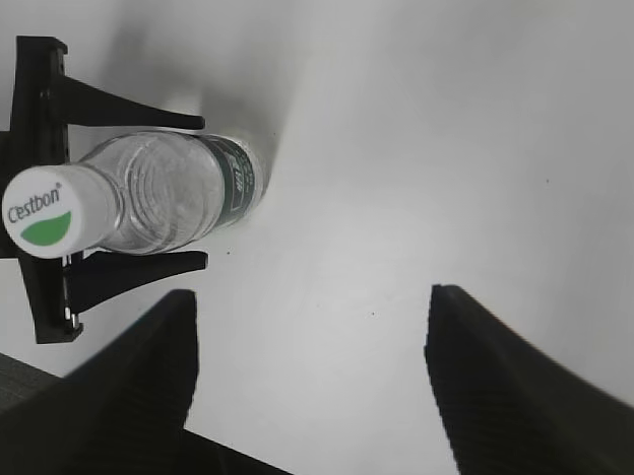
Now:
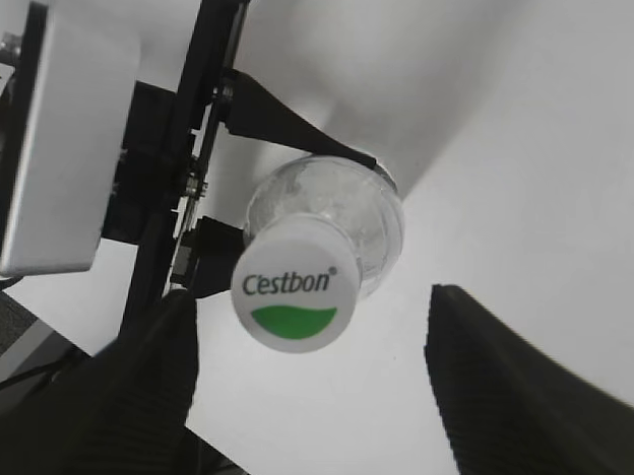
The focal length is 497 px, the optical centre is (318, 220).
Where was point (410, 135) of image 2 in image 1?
[256, 111]
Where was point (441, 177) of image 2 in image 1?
[293, 136]
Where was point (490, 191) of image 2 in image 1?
[335, 134]
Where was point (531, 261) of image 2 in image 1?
[391, 180]
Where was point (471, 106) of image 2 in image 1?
[293, 70]
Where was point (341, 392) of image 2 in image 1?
[283, 349]
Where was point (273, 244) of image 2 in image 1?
[17, 181]
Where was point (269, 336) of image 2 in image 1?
[37, 248]
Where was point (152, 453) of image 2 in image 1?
on the gripper
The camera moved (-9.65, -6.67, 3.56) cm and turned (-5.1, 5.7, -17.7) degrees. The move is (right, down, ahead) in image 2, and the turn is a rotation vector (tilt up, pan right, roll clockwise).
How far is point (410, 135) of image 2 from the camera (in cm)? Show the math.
Match in image 1: (256, 111)
Lens distortion: small
With the camera's turn undone = (256, 111) rotated by (5.1, -5.7, 17.7) degrees = (248, 40)
Shift in x = 248 - 410 = -162 px
Pixels from centre = 248 - 318 = -70 px
Depth = (focal length · move right - pixels from centre · move ahead) / shift = (497 · (-9.65) - (-70) · 3.56) / (-162) = (-4796.05 - (-249.2)) / (-162) = -4546.85 / (-162) = 28.1 cm
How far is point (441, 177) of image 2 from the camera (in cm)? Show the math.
Match in image 1: (293, 136)
Lens distortion: small
With the camera's turn undone = (293, 136) rotated by (5.1, -5.7, 17.7) degrees = (277, 78)
Shift in x = 277 - 441 = -164 px
Pixels from centre = 277 - 318 = -41 px
Depth = (focal length · move right - pixels from centre · move ahead) / shift = (497 · (-9.65) - (-41) · 3.56) / (-164) = (-4796.05 - (-145.96)) / (-164) = -4650.09 / (-164) = 28.4 cm
